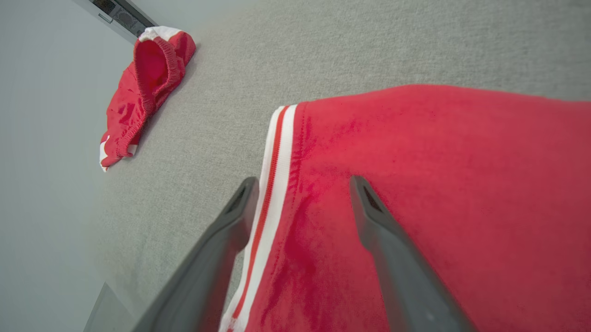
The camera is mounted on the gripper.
Q: Could you estimate how far the spot at column 110, row 55 is from the camera?
A: about 27.4 in
Q: What's the distance between the spot at column 230, row 121 and the spot at column 163, row 57?
A: about 7.9 in
Q: Camera-to-spot at column 518, row 64 range?
A: about 5.0 in
Q: Is the spot at column 114, row 177 more in the foreground than the spot at column 214, row 82? Answer yes or no.
A: no
